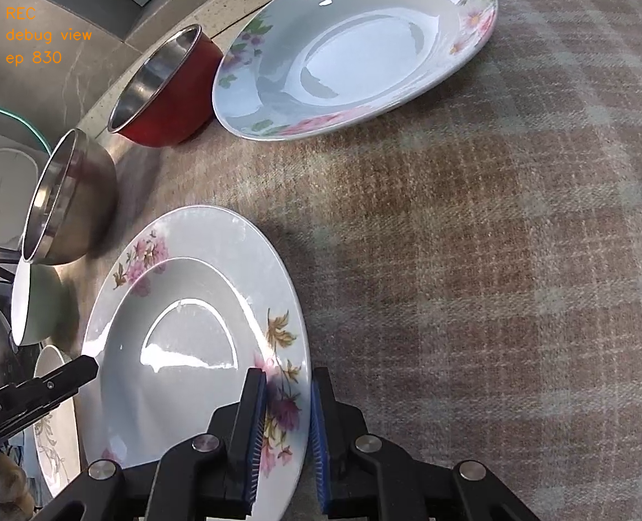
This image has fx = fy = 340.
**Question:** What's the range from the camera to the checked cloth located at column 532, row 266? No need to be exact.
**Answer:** around 11 centimetres

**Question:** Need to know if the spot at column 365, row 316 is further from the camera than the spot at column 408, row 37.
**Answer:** no

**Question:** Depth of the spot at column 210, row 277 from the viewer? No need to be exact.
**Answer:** around 16 centimetres

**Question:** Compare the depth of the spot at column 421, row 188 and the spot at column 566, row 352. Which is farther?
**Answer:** the spot at column 421, row 188

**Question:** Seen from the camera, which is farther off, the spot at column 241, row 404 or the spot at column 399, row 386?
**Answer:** the spot at column 399, row 386

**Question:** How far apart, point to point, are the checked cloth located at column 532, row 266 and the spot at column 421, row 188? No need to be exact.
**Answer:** around 6 centimetres

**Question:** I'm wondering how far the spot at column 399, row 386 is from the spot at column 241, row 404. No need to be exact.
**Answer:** around 7 centimetres

